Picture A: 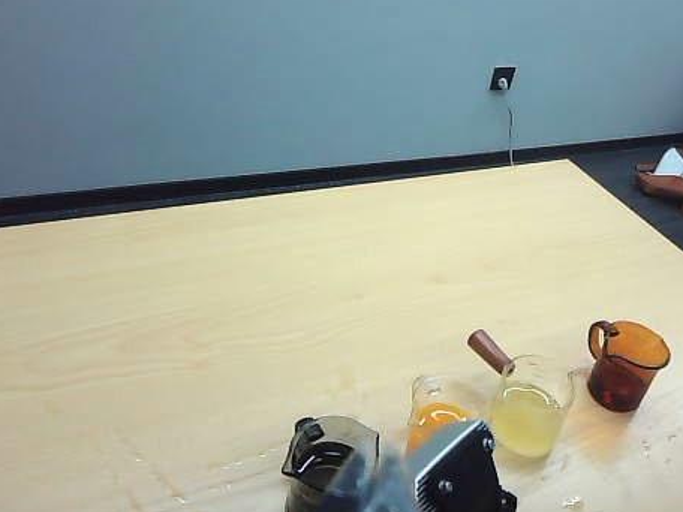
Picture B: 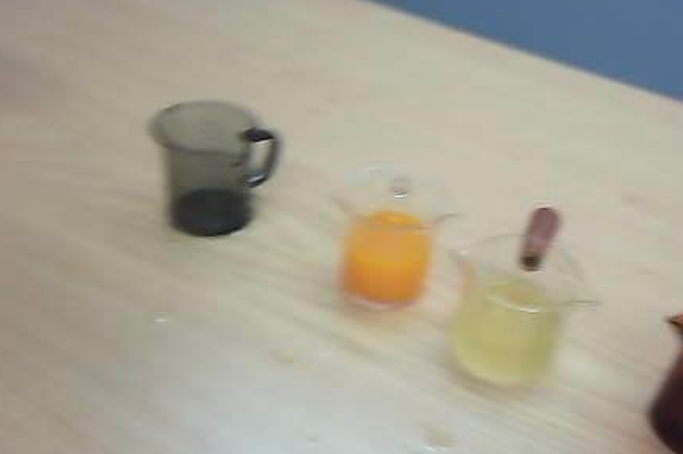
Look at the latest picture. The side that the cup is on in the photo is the left.
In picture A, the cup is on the right.
